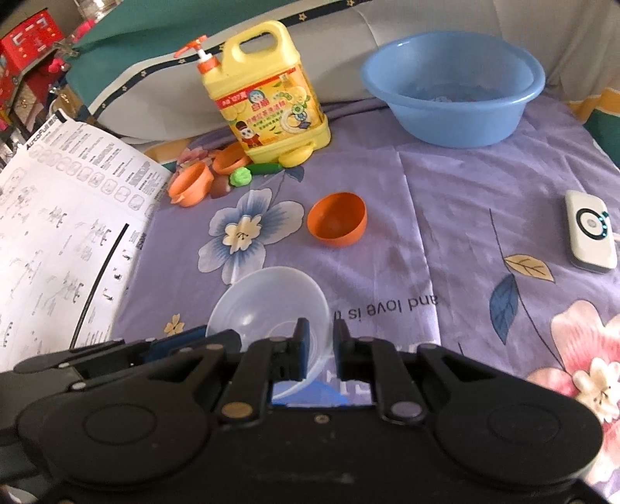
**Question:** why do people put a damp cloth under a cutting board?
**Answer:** It keeps the board from sliding around while you chop.

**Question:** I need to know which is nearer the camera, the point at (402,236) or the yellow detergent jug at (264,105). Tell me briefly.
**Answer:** The point at (402,236) is in front.

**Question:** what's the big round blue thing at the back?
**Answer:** It's a wide plastic basin.

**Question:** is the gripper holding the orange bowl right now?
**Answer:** No, the orange bowl is sitting on the purple cloth away from the jaws.

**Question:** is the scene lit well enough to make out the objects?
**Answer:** Yes, fairly bright and clear

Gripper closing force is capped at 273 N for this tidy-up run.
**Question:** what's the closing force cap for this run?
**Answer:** 273 N

